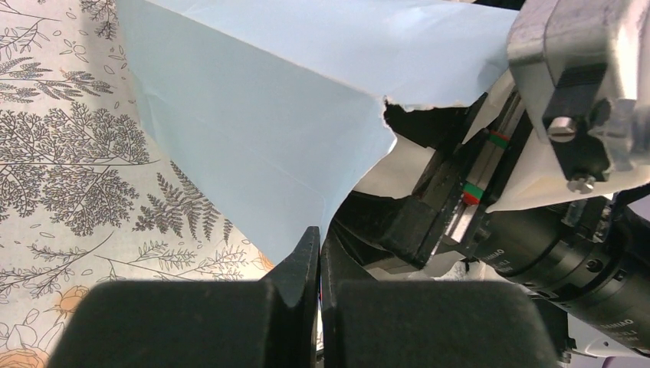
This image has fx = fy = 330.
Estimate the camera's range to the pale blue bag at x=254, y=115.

Close to 152 mm.

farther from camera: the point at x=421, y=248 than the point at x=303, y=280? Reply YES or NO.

YES.

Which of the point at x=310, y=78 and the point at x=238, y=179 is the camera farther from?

That would be the point at x=238, y=179.

